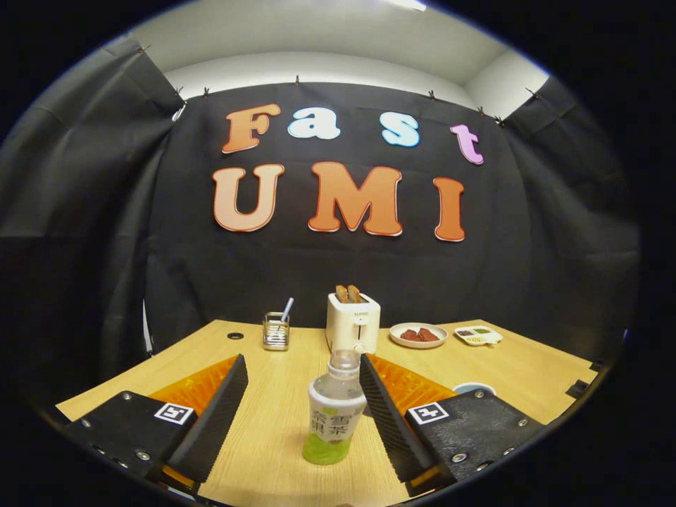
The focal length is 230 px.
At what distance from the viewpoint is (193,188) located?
772 millimetres

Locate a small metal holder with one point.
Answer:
(275, 331)

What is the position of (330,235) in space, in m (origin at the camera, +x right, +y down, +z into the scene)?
(-0.025, -0.072, 0.802)

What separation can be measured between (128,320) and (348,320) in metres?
0.80

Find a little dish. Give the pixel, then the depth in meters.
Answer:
(478, 336), 0.595 meters

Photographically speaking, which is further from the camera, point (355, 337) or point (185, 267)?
point (185, 267)

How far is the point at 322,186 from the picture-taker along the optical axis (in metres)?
0.81

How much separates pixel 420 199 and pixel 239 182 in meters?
0.71

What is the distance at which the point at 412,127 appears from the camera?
0.91m

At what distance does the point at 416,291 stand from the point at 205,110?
1390mm

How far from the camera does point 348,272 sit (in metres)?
0.80

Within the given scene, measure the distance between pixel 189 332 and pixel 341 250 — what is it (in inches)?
28.01

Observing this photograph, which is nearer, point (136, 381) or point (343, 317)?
point (136, 381)

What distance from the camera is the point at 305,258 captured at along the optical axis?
2.597 feet

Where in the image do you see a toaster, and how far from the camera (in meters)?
(353, 322), 0.502 meters

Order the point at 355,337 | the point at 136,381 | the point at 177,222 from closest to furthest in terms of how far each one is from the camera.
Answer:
the point at 136,381
the point at 355,337
the point at 177,222

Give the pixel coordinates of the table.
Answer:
(272, 436)

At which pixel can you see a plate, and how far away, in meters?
(419, 335), 0.639 meters

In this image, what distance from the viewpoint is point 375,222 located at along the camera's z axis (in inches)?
32.23

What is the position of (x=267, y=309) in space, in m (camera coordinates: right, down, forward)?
(-0.251, 0.233, 0.787)

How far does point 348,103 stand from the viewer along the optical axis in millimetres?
902

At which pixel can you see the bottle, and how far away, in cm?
[334, 412], 16.1 cm

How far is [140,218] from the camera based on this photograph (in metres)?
0.64
